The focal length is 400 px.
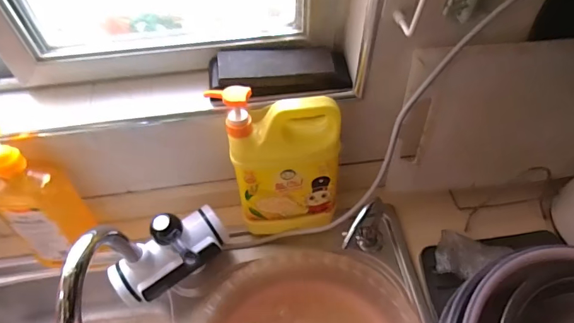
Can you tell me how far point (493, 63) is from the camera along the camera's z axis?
49.4 cm

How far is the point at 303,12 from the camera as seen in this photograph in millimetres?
512

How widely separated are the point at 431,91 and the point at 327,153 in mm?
156

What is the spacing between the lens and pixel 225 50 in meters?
0.526

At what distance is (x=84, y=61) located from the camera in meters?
0.526

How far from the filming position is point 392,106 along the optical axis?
1.763ft

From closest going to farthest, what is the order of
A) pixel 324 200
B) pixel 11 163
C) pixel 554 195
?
pixel 11 163 → pixel 324 200 → pixel 554 195

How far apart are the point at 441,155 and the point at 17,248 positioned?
2.428 feet

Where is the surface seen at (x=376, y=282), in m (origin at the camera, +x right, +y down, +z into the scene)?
(0.133, 0.179, 0.591)

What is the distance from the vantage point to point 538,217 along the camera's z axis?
0.673 meters

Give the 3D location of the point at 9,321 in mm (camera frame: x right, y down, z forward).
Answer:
(-510, 294, 733)

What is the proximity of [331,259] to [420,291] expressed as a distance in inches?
5.47

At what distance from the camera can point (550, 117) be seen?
22.63 inches

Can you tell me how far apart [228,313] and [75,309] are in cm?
25.3

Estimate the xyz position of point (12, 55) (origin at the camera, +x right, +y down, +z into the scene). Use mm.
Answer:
(-336, -130, 488)

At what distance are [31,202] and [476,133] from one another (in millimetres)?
642

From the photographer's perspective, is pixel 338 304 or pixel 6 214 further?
pixel 338 304

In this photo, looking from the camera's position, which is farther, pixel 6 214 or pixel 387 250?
pixel 387 250

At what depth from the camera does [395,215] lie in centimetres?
67.4

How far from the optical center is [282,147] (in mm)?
514

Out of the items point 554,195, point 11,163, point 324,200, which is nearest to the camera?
point 11,163

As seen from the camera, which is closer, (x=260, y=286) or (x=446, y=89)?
(x=446, y=89)

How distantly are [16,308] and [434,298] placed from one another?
742mm
